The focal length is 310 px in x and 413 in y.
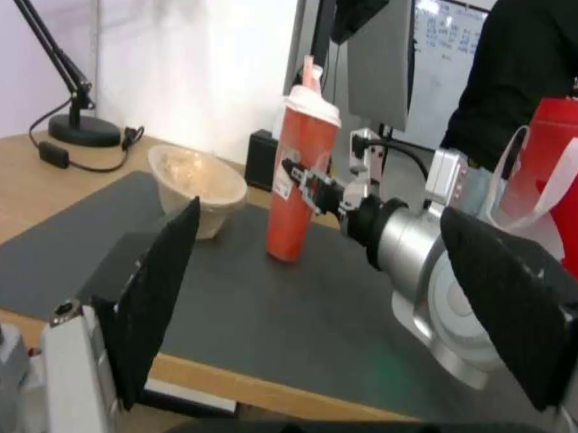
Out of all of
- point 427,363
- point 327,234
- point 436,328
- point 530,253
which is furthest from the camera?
point 327,234

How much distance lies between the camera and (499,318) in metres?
0.097

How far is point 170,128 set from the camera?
89.8 centimetres

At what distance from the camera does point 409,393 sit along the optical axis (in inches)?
12.65

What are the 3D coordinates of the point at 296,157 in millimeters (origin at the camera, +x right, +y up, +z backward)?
(10, 63, -443)

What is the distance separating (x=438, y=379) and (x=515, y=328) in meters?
0.301

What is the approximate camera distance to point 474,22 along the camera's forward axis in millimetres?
2485

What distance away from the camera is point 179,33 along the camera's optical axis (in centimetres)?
84.5

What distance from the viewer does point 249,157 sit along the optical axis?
0.743 m

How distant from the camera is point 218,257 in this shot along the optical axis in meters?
0.449

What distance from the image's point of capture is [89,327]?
0.240ft

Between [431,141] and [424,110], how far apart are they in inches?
8.51

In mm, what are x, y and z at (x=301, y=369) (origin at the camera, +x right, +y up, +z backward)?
(13, -116, -314)

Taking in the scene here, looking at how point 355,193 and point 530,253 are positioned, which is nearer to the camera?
point 530,253

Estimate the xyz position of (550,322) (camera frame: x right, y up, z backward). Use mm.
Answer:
(68, -21, -79)

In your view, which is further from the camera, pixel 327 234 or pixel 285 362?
pixel 327 234

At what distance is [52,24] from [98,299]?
100.2cm

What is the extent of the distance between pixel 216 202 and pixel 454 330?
302 millimetres

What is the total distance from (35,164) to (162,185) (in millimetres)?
293

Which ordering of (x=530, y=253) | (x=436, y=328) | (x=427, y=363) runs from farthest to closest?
(x=427, y=363)
(x=436, y=328)
(x=530, y=253)

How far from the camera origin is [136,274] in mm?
85
